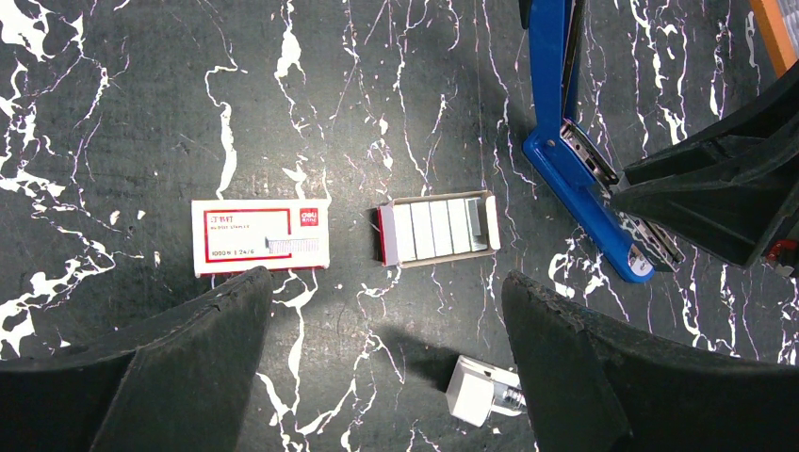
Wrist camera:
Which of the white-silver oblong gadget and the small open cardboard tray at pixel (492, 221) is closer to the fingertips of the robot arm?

white-silver oblong gadget

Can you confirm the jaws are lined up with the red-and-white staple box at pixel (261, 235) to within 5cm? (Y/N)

N

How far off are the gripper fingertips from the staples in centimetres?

11.5

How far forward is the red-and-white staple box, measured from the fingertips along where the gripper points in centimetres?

5.2

